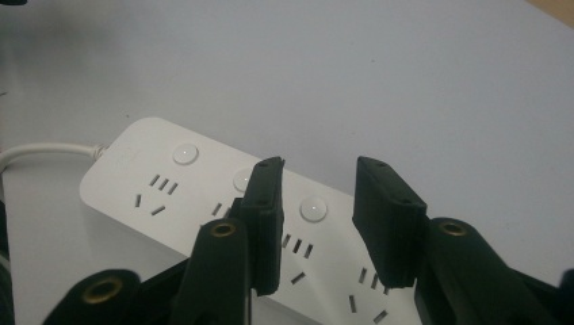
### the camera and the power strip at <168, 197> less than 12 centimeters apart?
no

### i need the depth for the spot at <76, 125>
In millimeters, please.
231 millimeters

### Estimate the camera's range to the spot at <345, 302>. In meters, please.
0.141 meters

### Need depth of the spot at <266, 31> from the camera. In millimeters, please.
291 millimeters

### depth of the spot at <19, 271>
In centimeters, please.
17.5 centimeters

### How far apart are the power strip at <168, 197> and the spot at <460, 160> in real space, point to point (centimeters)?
20.6 centimeters

